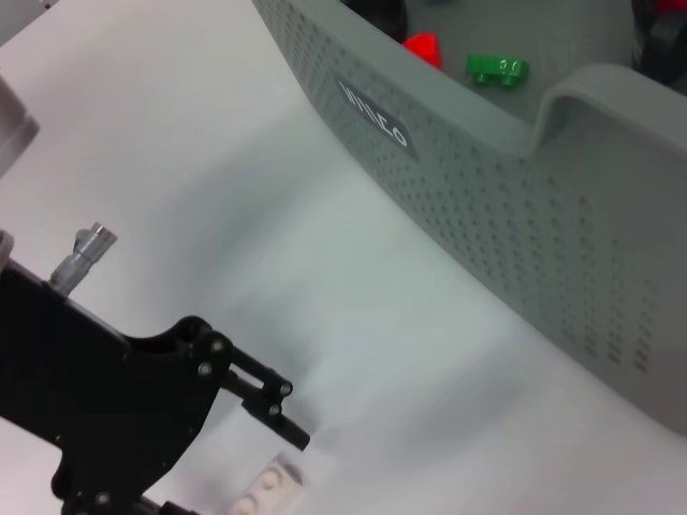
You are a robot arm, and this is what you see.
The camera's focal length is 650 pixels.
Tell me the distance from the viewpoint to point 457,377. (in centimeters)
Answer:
29.6 cm
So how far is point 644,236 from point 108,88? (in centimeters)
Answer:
43.5 cm
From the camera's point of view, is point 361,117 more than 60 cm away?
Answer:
No
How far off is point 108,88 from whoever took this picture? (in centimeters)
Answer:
48.8 cm
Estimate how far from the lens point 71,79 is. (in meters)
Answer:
0.508 m
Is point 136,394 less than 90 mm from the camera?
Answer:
No
